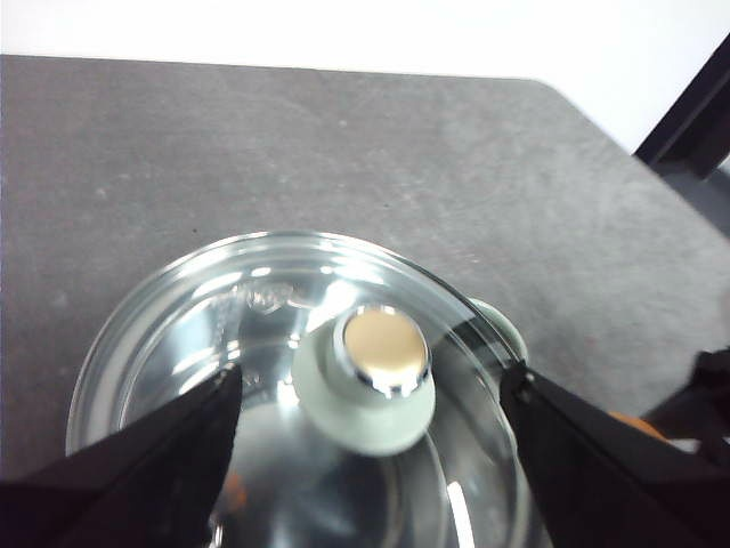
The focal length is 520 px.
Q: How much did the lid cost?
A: Can't tell from the photo.
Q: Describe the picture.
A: A clear lid with a pale green knob sits over a shiny metal interior on a dark grey surface, with dark gripper fingers reaching in from the bottom and right.
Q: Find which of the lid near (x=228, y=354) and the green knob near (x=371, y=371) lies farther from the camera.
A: That would be the lid.
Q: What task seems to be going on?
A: Probably grasping or placing a pot lid.
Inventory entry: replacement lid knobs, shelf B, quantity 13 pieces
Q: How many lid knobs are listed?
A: 13 pieces.
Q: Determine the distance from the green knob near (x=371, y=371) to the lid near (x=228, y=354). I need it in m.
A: The distance is about 0.125 m.
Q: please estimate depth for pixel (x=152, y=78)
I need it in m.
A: Roughly 0.608 m from the viewpoint.
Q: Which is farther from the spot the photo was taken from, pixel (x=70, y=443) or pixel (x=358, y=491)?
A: The farther one is pixel (x=358, y=491).
